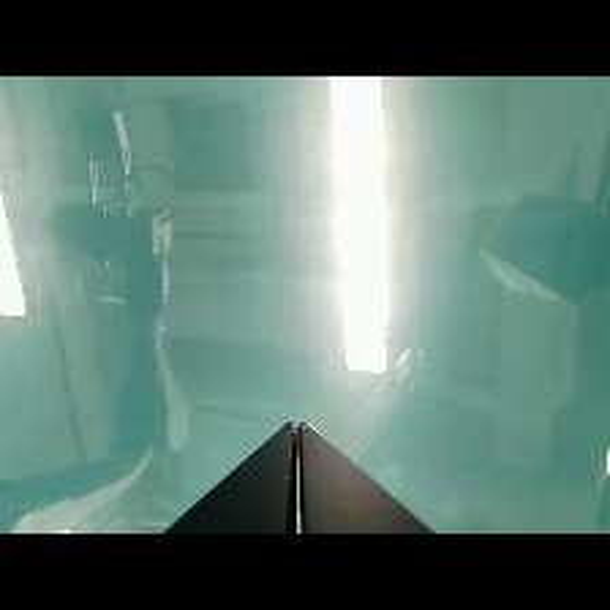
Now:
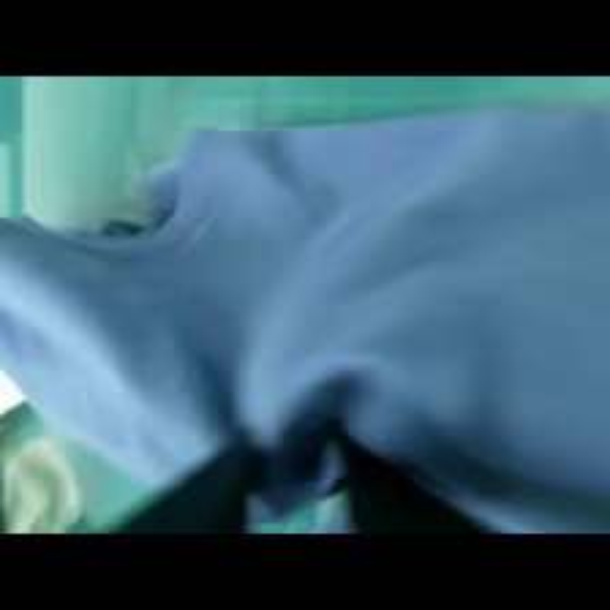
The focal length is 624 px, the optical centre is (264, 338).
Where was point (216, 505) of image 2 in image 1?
on the gripper
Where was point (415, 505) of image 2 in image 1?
on the gripper
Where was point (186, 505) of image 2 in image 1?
on the gripper
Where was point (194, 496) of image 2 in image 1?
on the gripper
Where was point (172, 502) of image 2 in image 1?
on the gripper
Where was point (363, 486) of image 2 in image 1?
on the gripper
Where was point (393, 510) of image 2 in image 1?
on the gripper
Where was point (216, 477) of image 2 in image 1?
on the gripper
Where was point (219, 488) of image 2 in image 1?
on the gripper
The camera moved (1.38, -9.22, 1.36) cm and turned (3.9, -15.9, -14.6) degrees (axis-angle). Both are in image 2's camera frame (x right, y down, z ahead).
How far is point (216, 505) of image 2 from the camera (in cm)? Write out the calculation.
Match in image 1: it moves with the camera, so can't triangulate
Depth: about 13.8 cm
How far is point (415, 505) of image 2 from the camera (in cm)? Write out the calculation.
Match in image 1: it moves with the camera, so can't triangulate
Depth: about 13.6 cm
